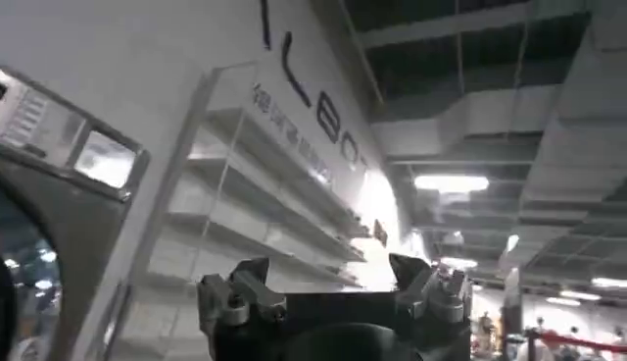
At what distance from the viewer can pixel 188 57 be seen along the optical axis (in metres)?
2.009

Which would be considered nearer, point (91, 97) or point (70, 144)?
point (70, 144)

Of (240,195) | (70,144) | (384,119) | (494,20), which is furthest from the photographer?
(384,119)

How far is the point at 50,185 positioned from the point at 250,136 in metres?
1.859

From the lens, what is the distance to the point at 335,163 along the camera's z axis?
4.169 meters

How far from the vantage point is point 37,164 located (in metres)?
0.529

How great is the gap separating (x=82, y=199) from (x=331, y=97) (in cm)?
369.3

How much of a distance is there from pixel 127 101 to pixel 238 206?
1.122 meters

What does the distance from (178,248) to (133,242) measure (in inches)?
9.53

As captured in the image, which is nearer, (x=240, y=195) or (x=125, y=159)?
(x=125, y=159)

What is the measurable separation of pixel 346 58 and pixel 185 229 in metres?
3.571

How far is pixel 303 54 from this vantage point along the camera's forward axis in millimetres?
3382

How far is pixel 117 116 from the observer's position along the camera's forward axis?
161.5 centimetres

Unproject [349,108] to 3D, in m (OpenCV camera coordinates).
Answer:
(0.455, -1.116, 4.628)

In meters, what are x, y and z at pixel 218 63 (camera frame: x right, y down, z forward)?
(-0.687, -0.862, 2.258)

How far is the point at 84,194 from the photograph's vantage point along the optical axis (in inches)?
23.98

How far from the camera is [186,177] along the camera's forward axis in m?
1.936

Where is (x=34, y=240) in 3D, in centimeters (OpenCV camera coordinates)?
(-48.0, 9.1, 54.5)

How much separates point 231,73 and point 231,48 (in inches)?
11.42

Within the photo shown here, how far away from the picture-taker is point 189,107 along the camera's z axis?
2032 millimetres

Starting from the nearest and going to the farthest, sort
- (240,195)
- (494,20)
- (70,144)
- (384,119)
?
(70,144)
(240,195)
(494,20)
(384,119)

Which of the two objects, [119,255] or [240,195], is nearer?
[119,255]

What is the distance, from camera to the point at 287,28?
121.48 inches
